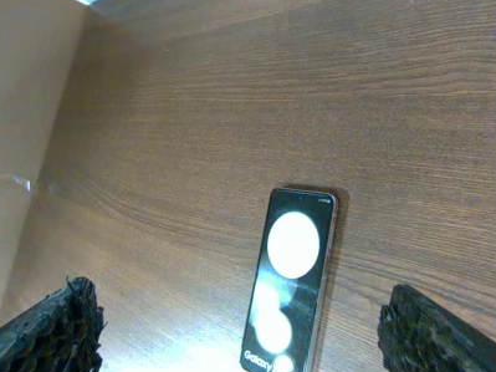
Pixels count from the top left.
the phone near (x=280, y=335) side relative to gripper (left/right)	right
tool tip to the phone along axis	17.1 centimetres
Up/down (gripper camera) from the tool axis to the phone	down
